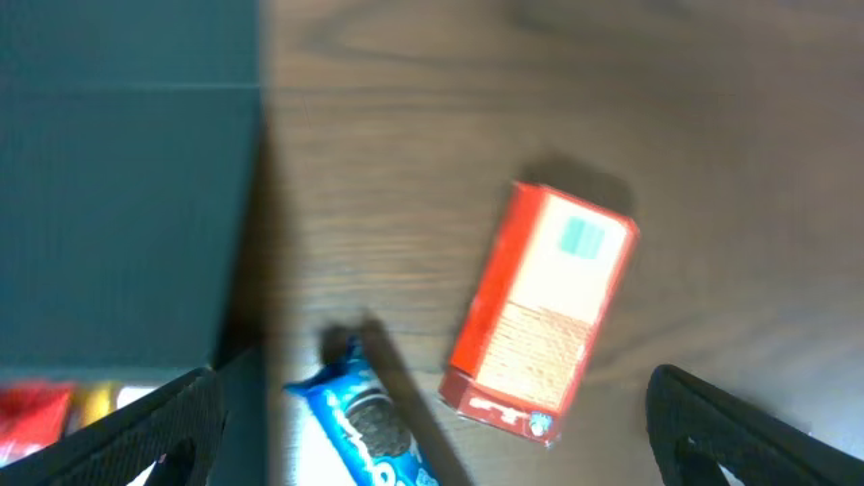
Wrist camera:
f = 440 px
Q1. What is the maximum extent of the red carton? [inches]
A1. 5.5

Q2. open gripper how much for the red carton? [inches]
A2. 2.9

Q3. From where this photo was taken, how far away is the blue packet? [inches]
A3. 10.0

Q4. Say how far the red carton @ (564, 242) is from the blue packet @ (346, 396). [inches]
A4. 6.1

